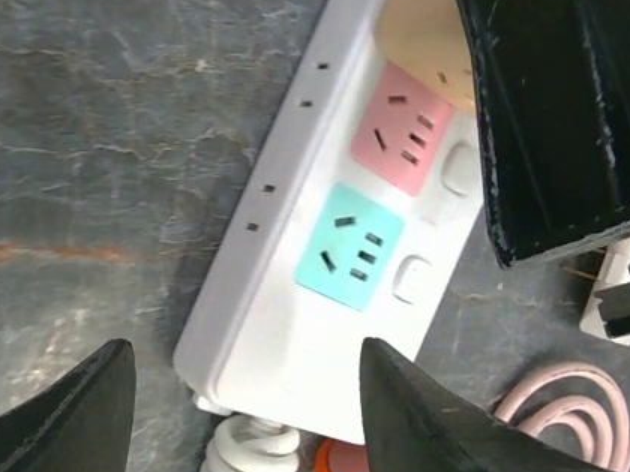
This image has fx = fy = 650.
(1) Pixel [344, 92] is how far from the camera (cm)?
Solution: 19.7
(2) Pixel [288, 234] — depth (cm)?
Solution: 19.5
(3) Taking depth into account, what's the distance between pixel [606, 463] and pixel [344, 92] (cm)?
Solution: 27.0
